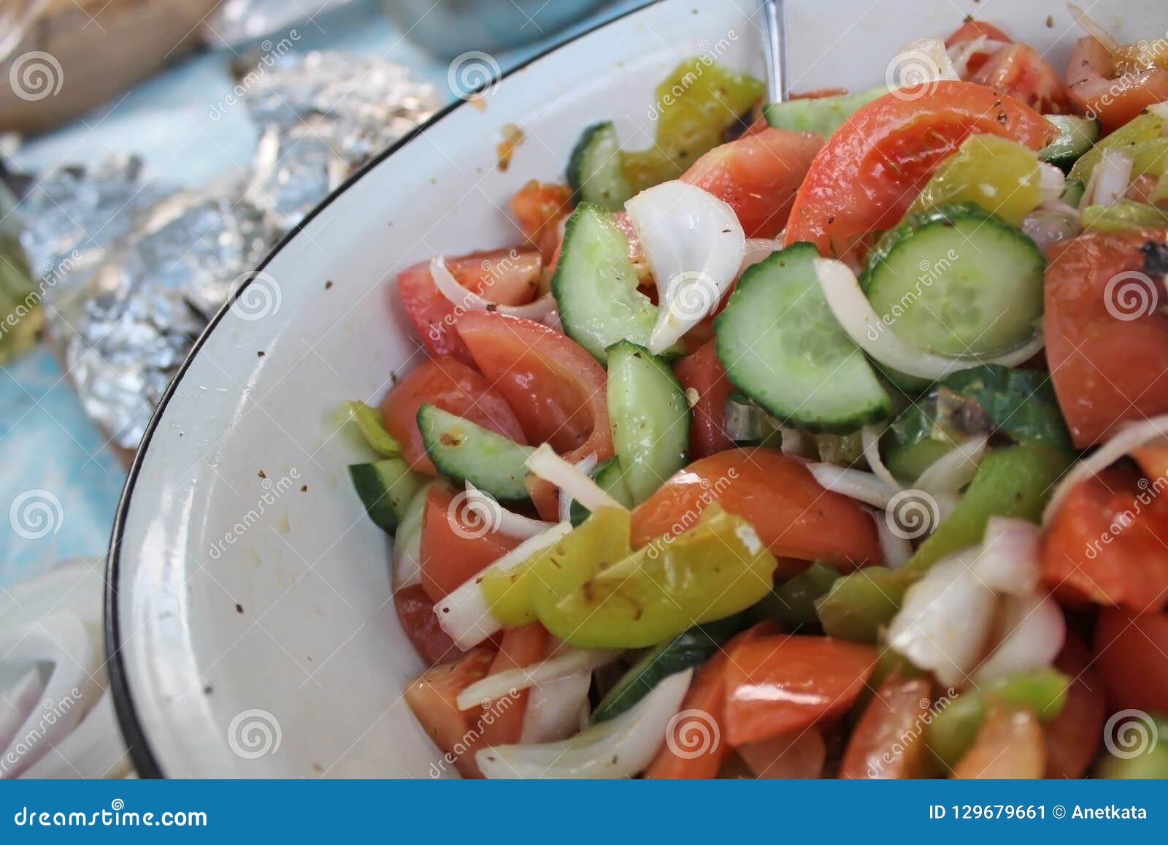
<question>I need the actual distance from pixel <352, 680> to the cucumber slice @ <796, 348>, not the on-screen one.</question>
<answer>11.5 cm.</answer>
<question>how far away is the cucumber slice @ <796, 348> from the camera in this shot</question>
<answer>24.8 cm.</answer>
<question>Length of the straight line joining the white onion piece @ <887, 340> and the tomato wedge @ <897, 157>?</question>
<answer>4.8 cm.</answer>
